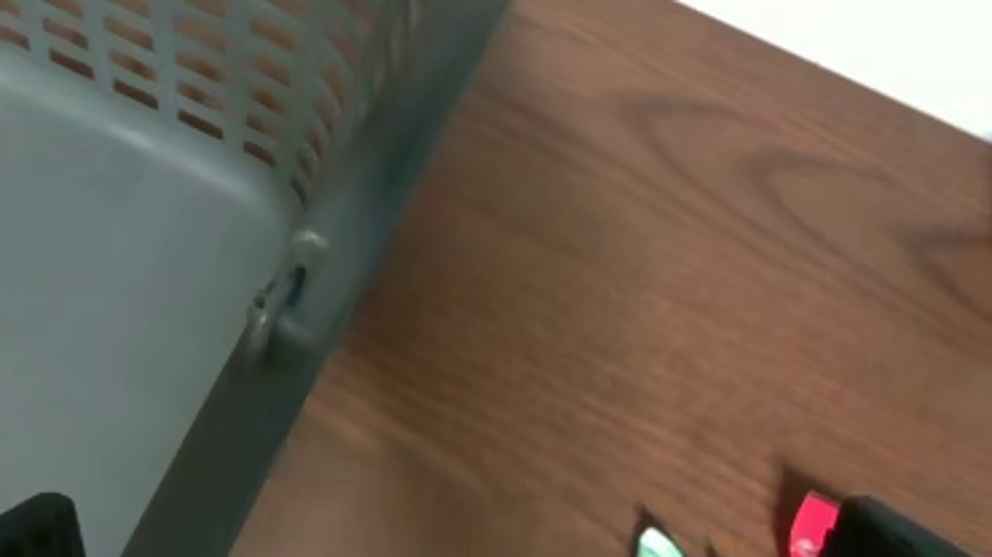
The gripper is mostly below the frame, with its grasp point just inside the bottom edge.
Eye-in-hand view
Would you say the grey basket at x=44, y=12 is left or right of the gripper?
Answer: left
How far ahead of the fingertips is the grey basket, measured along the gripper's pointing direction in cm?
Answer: around 35.1 cm
